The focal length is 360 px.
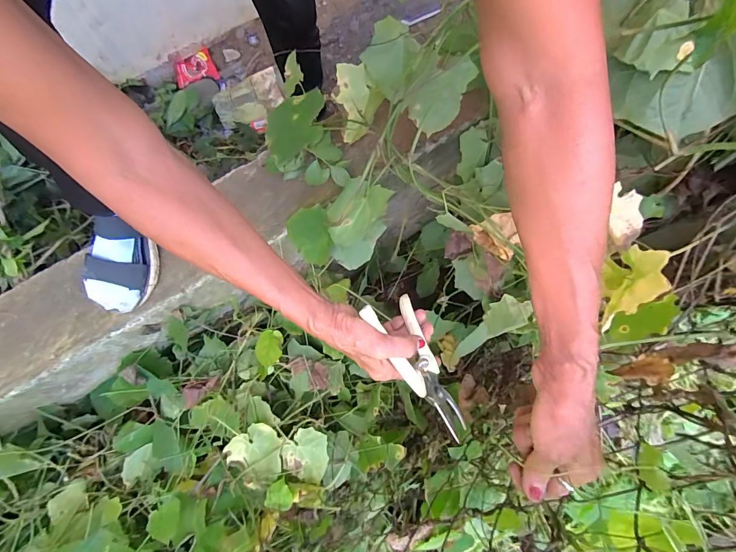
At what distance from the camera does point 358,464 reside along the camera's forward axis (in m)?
0.622

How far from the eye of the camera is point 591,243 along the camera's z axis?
0.234 metres

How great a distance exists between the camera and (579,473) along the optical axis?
0.267 m

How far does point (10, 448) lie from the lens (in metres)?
0.564

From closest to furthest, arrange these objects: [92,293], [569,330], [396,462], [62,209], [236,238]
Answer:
[569,330] → [236,238] → [92,293] → [396,462] → [62,209]

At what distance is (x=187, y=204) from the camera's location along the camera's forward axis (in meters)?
0.281

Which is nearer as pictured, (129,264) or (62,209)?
(129,264)

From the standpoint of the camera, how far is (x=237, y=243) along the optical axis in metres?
0.303

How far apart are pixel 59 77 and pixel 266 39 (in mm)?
1013

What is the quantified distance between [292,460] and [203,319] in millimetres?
305

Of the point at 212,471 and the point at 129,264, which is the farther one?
the point at 212,471

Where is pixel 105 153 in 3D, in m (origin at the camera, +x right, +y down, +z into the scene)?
(-0.178, -0.083, 0.246)

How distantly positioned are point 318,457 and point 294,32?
0.703 meters

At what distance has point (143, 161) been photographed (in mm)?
265

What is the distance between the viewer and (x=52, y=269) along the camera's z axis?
58.5 centimetres

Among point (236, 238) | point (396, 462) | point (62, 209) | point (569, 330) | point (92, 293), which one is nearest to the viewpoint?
point (569, 330)

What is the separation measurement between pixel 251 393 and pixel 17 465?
0.383 meters

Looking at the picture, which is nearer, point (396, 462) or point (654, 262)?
point (654, 262)

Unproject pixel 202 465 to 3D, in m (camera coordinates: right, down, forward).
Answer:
(-0.304, 0.347, 0.665)

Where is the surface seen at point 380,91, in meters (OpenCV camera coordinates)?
(0.020, -0.295, 0.579)

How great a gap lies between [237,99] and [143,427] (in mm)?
823

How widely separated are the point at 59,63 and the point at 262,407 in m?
0.549

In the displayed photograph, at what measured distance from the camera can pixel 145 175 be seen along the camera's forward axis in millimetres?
265
